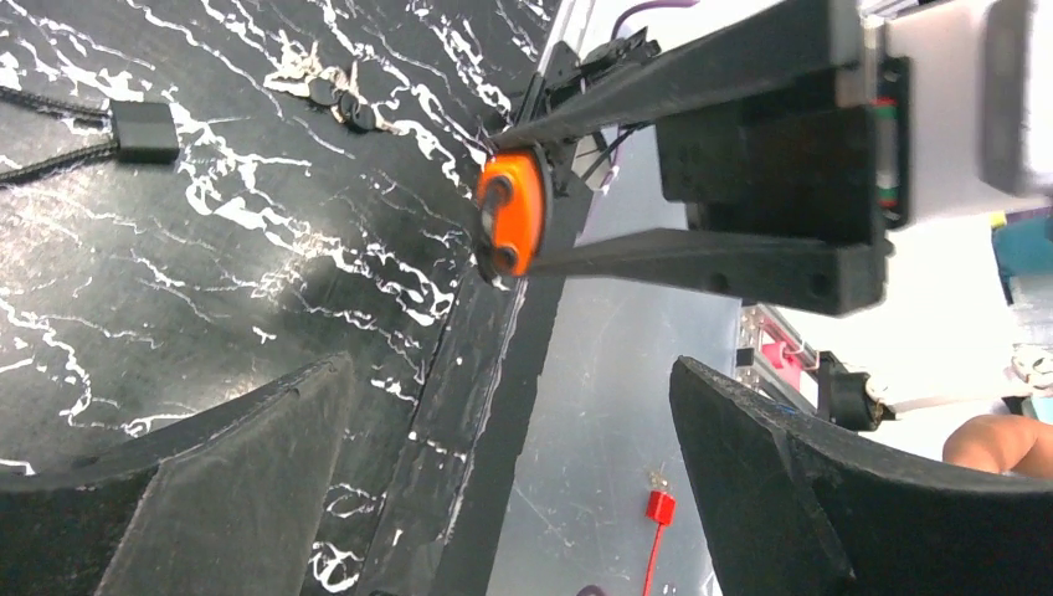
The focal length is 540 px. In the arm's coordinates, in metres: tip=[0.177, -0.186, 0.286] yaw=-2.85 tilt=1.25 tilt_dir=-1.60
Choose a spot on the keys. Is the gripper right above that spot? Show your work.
Keys: pixel (324, 87)
Spot straight below the gripper: (217, 405)
Offset right in the picture ≈ 0.042 m
Offset up in the picture ≈ 0.245 m
Picture right, in the arm's axes = (cos(yaw), sin(yaw)) = (cos(-2.85), sin(-2.85)) = (-0.958, -0.287)
Picture up, in the arm's axes = (-sin(yaw), cos(yaw)) = (0.287, -0.958)
Move = offset right × picture right + offset up × picture up = 0.042 × (-0.958, -0.287) + 0.245 × (0.287, -0.958) = (0.030, -0.247) m
Target = tip + move = (0.177, -0.186) + (0.030, -0.247) = (0.207, -0.433) m
Length of the move = √(0.030² + (-0.247)²) = 0.249 m
Lined up (within 0.02 m)? 0.249 ≥ 0.02, so no
